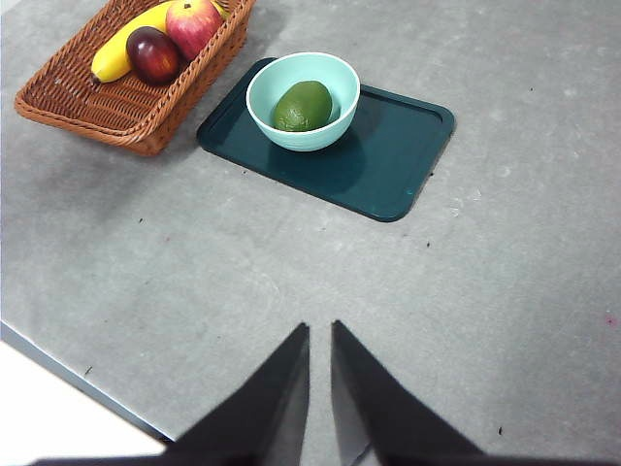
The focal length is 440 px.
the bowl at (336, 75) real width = 11.7 cm
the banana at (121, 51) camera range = 54.1 cm
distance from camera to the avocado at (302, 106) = 45.9 cm
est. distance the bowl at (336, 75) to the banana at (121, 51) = 27.2 cm
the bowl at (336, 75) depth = 48.4 cm
